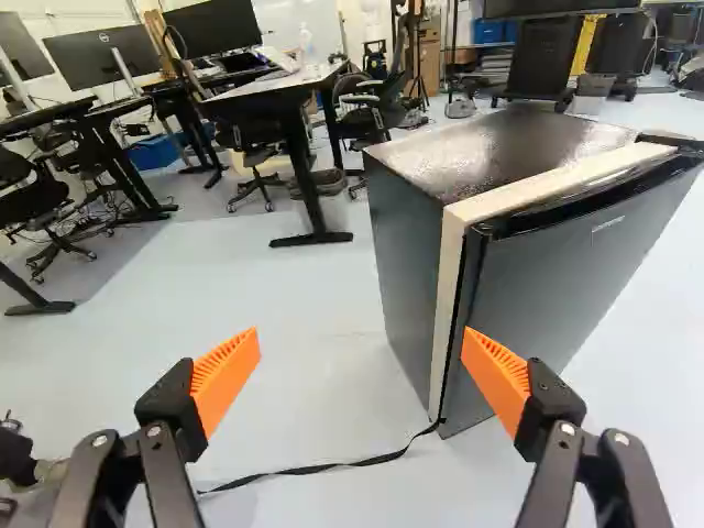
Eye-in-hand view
**Question:** Can you tell how far the spot at (645, 118) is from the camera in meters? Return JSON.
**Answer:** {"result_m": 2.69}

**Question:** is the spot at (593, 73) nearer to camera compared to the spot at (538, 491)
Return JSON.
**Answer:** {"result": false}

**Question:** Length of the straight line joining the spot at (645, 118) and the spot at (92, 378) in meters? Return JSON.
**Answer:** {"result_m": 5.00}

**Question:** From the camera, how far is the spot at (92, 378) in meters? Return JSON.
**Answer:** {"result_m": 1.17}

**Question:** between the spot at (235, 198) and the spot at (449, 198) which is further from camera
Return JSON.
**Answer:** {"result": "spot at (235, 198)"}

**Question:** At what distance from the camera does the spot at (199, 350) appear in meters? Return JSON.
**Answer:** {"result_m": 1.21}

**Question:** How far is the spot at (593, 73) to the spot at (199, 350) in meters? Return JSON.
**Answer:** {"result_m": 5.11}

**Question:** How far is the spot at (235, 198) to the spot at (449, 198) in meters? Return JSON.
**Answer:** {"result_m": 2.33}

